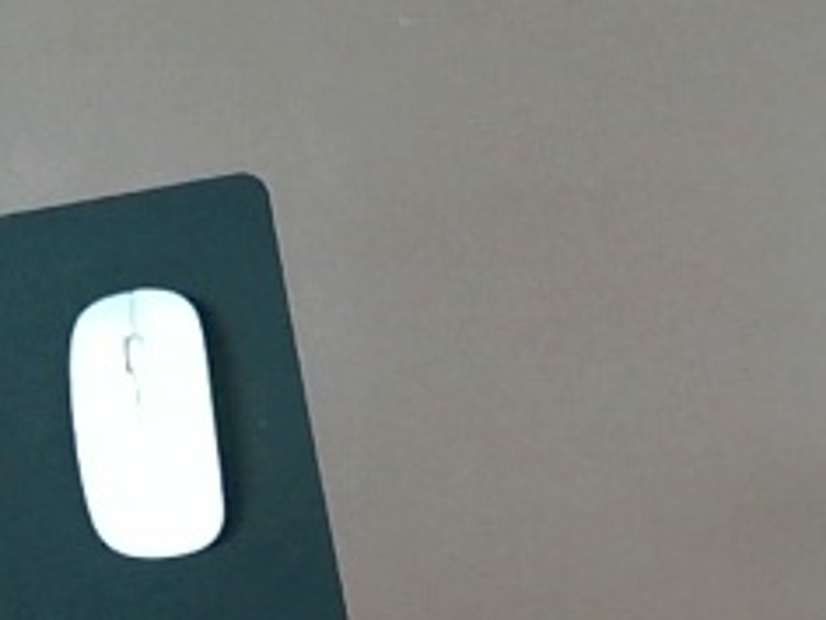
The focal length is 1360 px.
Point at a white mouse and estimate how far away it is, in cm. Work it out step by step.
Pixel: (148, 446)
Edges: (128, 290), (161, 558)
Span in the image = sqrt((161 - 128)^2 + (558 - 290)^2) = 270 px
Physical span: about 11.5 cm
Distance from the camera = focal length * physical span / span in the image = 1360 * 11.5 / 270 = 57.9 cm
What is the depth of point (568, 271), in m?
0.59
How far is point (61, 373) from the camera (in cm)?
58.2
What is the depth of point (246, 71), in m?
0.58
